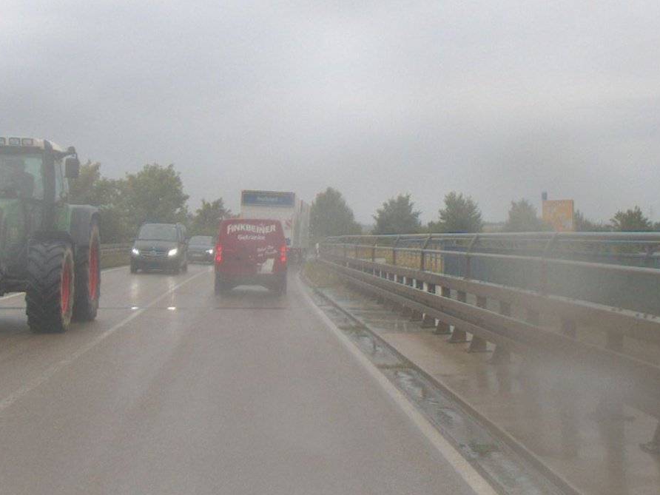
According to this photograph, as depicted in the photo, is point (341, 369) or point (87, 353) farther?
point (87, 353)

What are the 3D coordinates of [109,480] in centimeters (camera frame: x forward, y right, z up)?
(722, -134, -135)

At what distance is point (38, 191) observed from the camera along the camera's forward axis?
810 inches

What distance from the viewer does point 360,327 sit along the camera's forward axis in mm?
19615

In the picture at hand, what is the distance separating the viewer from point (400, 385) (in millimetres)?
12147

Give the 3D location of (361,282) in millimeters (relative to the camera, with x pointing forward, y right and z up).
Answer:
(30709, 807, -854)

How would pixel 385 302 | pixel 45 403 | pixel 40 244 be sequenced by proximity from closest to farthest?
1. pixel 45 403
2. pixel 40 244
3. pixel 385 302

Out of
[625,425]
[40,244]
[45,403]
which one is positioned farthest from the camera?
[40,244]

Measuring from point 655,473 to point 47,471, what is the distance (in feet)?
12.1

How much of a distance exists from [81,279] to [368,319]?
473 cm

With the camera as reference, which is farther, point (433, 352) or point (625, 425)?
point (433, 352)

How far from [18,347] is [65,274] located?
11.2 feet

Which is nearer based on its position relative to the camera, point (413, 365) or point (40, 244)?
point (413, 365)

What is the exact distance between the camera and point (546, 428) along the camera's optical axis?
348 inches

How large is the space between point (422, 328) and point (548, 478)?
10.0 m

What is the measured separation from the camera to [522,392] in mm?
10481

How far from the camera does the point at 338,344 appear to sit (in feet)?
53.4

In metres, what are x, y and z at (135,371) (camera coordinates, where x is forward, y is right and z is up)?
(12.56, -2.06, -1.24)

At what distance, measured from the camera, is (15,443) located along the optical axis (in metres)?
8.26

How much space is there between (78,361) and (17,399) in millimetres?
2945

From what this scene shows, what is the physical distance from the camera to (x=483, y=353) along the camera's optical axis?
1388cm

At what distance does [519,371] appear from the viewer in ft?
39.6

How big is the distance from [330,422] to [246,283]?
66.0 ft
